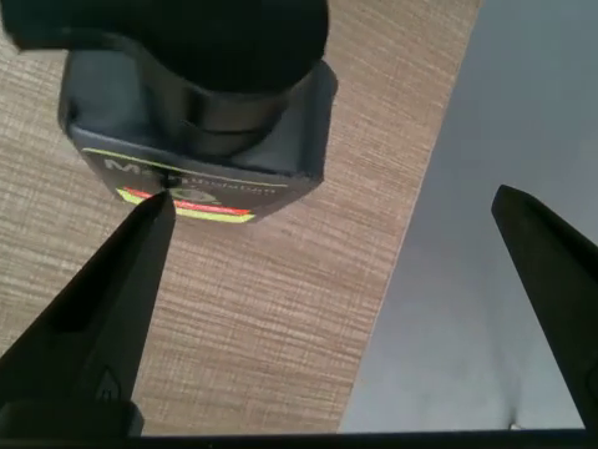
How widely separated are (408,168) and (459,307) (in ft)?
3.223

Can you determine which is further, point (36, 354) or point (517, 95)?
point (517, 95)

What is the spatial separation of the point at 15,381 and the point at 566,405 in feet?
5.011

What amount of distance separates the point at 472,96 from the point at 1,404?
3.923ft

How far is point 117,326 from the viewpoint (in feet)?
0.268

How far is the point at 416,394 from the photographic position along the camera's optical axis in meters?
1.080

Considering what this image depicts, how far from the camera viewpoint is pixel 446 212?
108.0 centimetres

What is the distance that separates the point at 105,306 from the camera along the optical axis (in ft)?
0.262

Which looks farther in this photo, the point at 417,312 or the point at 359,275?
the point at 417,312

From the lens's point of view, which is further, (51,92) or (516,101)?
(516,101)

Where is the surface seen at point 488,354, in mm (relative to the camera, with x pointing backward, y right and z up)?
(-1143, 528, -362)

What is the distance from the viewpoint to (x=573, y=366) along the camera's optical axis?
8.9 centimetres

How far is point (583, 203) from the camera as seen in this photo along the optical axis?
1200mm

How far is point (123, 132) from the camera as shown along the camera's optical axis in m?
0.097

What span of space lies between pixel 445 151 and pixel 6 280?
1.044 m

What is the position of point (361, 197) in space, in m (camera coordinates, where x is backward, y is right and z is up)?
(-0.225, 0.034, 0.015)

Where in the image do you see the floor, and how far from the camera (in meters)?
[577,112], 1.184 meters

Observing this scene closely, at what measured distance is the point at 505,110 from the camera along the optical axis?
43.81 inches
